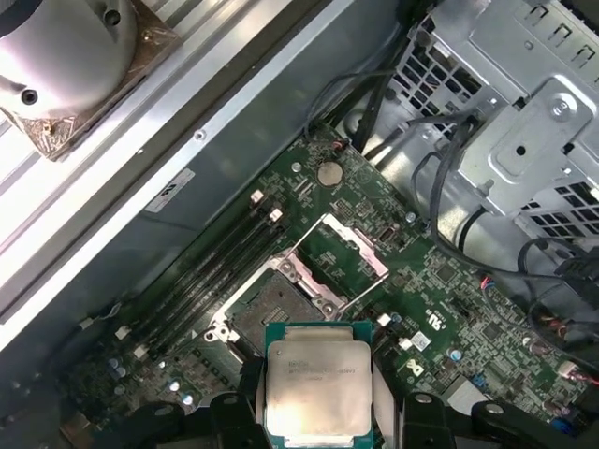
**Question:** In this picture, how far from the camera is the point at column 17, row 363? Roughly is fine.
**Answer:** ~8 inches

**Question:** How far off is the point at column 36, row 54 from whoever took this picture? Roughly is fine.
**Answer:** ~10 inches

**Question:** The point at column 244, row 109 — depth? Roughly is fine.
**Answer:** ~6 inches

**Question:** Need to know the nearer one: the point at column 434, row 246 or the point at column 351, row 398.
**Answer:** the point at column 351, row 398

